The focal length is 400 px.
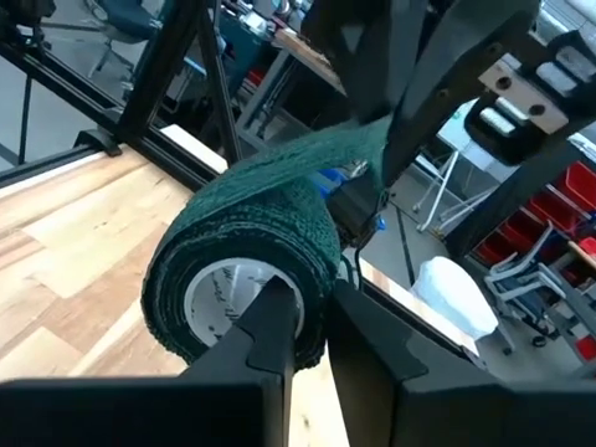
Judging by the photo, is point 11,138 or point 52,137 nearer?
point 11,138

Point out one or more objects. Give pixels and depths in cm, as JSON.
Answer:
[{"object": "bandage", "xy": [245, 253], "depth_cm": 9.7}]

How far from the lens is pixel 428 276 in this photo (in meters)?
1.961

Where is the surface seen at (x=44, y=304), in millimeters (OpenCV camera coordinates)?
(-221, 71, 333)

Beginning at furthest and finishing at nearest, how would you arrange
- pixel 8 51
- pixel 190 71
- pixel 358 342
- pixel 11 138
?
1. pixel 190 71
2. pixel 11 138
3. pixel 8 51
4. pixel 358 342

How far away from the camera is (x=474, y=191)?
478.9 cm

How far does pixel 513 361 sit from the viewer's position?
324.8cm

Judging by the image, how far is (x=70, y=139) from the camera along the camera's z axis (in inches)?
77.37

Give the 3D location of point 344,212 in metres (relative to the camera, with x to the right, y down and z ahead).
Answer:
(0.067, -0.015, 0.595)

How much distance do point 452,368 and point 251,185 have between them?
0.066 metres

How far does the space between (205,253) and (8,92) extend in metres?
2.471

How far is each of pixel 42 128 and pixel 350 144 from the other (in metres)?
2.249

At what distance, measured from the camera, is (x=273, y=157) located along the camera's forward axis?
0.114 metres

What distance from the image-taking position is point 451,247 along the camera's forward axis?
445.7cm

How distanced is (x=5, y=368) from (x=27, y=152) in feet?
5.899

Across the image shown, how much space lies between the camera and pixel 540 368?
3.469 m

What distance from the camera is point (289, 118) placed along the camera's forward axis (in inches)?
141.41

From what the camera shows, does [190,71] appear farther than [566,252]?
No
